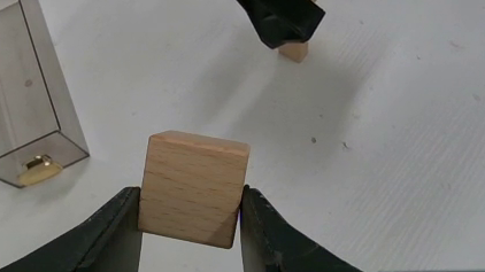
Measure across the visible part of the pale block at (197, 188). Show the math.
Real span: about 2.9 cm
Edges: (143, 180), (240, 196)
Span in pixels = sqrt((240 - 143)^2 + (196 - 180)^2) = 98 px
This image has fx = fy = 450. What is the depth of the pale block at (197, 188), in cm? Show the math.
Depth = focal length * real span / span in pixels = 450 * 2.9 / 98 = 13.3 cm
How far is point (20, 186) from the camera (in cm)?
43.5
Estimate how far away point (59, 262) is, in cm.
8.5
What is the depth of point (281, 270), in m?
0.080
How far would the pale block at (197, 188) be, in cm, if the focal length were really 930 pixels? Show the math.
Depth = focal length * real span / span in pixels = 930 * 2.9 / 98 = 27.5 cm
